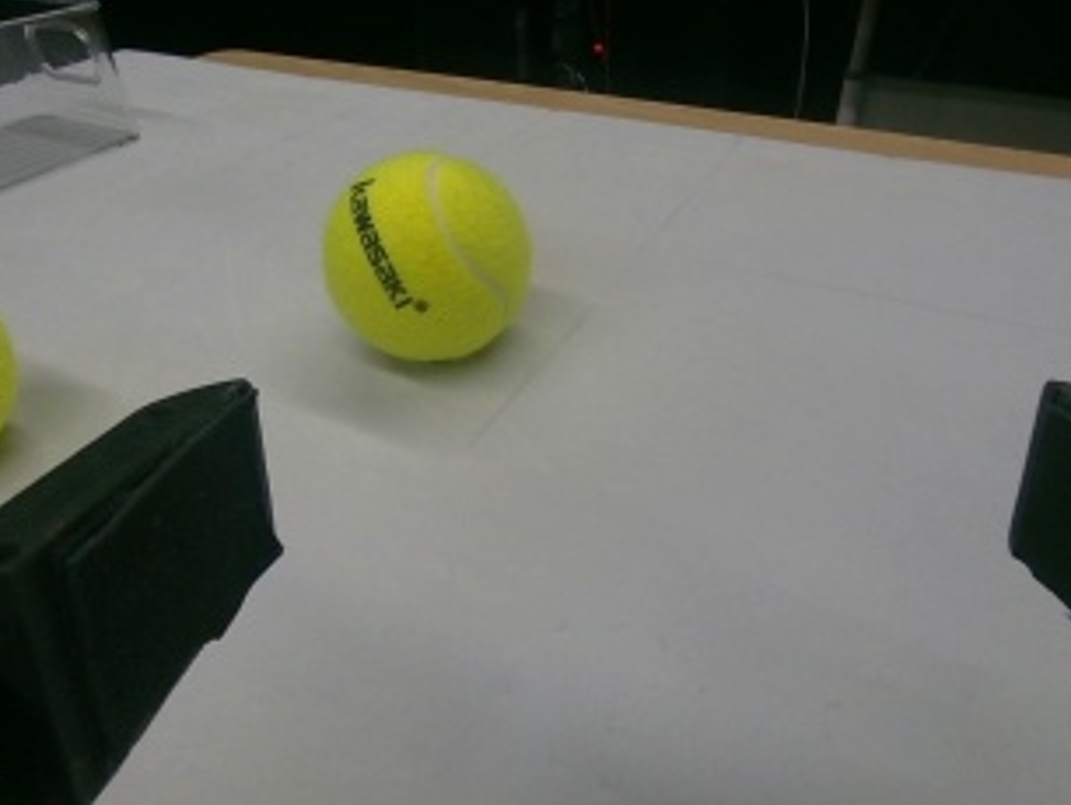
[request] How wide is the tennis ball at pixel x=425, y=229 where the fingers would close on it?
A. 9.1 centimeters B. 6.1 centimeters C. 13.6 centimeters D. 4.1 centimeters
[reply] B
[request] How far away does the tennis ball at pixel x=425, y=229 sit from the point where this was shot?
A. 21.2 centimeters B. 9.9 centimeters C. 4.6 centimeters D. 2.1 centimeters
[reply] A
